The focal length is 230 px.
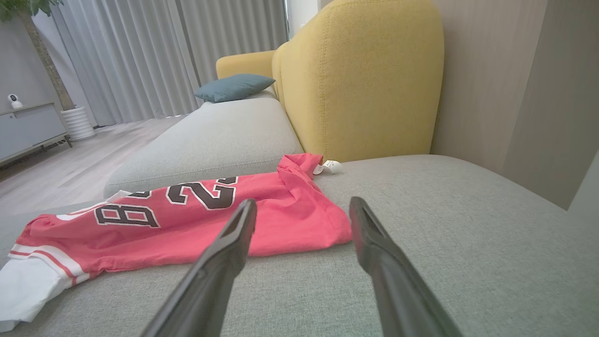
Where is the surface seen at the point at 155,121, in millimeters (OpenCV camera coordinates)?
(-2001, -912, 3166)

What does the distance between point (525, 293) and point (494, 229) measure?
8.2 centimetres

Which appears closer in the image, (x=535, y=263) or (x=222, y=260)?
(x=222, y=260)

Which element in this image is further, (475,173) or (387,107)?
(387,107)

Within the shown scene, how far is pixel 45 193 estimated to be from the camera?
1.407 m

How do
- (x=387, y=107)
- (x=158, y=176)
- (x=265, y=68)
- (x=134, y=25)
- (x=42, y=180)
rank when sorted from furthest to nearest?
(x=134, y=25)
(x=265, y=68)
(x=42, y=180)
(x=158, y=176)
(x=387, y=107)

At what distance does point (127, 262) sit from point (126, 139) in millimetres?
2878

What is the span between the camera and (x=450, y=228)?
25.0 cm

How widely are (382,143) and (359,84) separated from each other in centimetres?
14.9

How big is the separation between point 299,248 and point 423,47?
494 mm

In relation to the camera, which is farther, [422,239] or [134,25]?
[134,25]

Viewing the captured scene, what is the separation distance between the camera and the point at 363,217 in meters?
0.094

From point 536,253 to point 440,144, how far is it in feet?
1.381

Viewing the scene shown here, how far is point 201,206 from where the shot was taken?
28.2 cm

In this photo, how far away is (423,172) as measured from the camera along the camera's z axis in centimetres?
37.5

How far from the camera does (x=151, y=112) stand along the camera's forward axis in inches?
133.18

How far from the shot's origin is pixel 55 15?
8.814 feet

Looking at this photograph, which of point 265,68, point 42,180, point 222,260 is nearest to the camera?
point 222,260

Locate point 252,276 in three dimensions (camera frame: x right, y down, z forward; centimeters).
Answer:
(-4.4, 8.3, 21.5)

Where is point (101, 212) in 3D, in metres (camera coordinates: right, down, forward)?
(-0.218, 0.027, 0.248)

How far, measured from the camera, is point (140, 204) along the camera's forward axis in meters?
0.260

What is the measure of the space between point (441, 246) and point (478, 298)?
0.190ft

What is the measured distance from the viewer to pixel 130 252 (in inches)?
9.65
